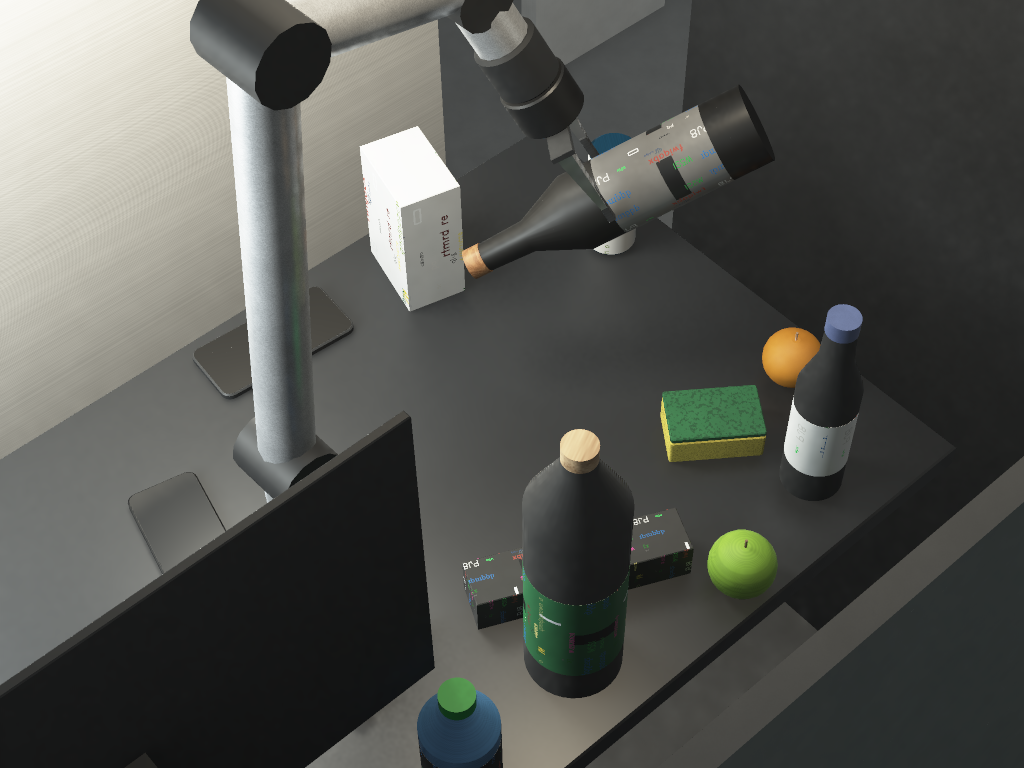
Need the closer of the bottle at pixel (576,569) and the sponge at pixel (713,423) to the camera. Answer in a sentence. The bottle is closer to the camera.
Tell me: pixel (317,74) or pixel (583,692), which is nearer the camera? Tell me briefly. Closer: pixel (317,74)
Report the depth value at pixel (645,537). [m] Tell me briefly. Looks like 1.54 metres.
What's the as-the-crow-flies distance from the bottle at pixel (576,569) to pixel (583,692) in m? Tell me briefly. About 0.20 metres, straight-line.
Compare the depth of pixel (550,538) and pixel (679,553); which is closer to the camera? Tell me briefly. Looks like pixel (550,538).
